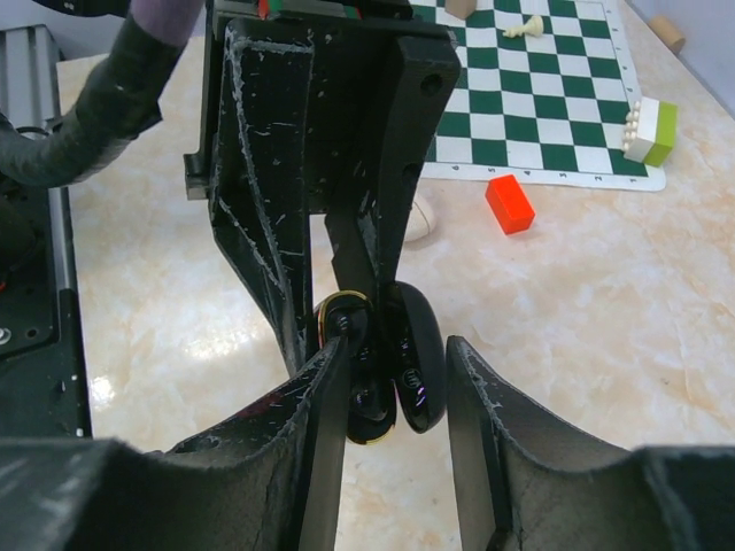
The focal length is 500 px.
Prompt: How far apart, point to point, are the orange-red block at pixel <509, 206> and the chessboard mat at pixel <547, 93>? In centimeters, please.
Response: The orange-red block at pixel <509, 206> and the chessboard mat at pixel <547, 93> sit about 19.2cm from each other.

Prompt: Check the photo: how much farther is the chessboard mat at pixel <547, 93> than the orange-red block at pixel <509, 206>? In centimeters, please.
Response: The range offset of the chessboard mat at pixel <547, 93> beyond the orange-red block at pixel <509, 206> is 10.3cm.

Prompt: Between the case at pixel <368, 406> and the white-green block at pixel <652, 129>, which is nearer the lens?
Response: Of the white-green block at pixel <652, 129> and the case at pixel <368, 406>, nearest the camera position is the case.

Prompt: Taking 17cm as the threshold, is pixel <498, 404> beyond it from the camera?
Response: No.

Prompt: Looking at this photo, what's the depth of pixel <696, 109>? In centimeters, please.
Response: The camera is separated from pixel <696, 109> by 54.3cm.

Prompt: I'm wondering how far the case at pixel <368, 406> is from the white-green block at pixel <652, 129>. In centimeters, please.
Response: The distance of the white-green block at pixel <652, 129> from the case at pixel <368, 406> is about 47.6cm.

